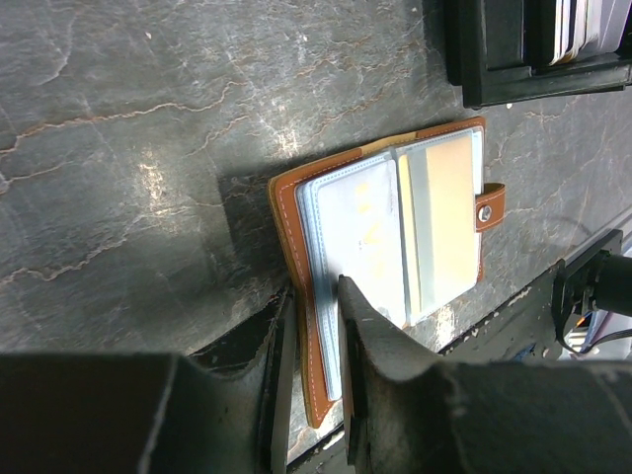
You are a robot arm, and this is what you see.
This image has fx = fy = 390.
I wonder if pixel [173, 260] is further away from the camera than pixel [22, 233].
Yes.
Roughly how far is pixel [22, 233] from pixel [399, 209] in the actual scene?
Pixel [22, 233] and pixel [399, 209] sit about 13.7 cm from each other.
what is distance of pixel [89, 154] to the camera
Seen from the camera, pixel [89, 154] lies at a depth of 10.7 cm.
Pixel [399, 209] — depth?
The camera depth at pixel [399, 209] is 17.6 cm.
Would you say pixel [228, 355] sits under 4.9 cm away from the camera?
No.
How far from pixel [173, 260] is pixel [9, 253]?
The 3D distance between pixel [9, 253] and pixel [173, 260] comes to 4.3 cm.
